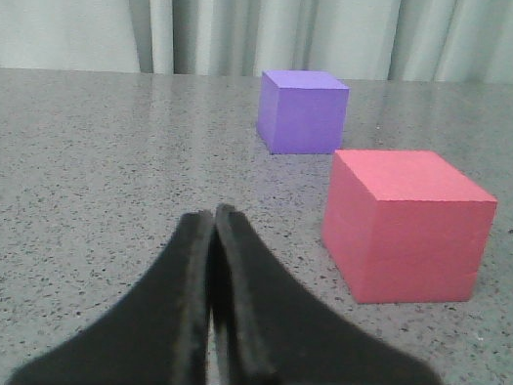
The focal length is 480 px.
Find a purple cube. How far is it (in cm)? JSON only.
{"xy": [303, 105], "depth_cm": 39.8}
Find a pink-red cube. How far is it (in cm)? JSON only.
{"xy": [405, 230], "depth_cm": 22.7}
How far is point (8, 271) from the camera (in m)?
0.249
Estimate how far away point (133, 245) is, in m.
0.276
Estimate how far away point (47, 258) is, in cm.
26.1
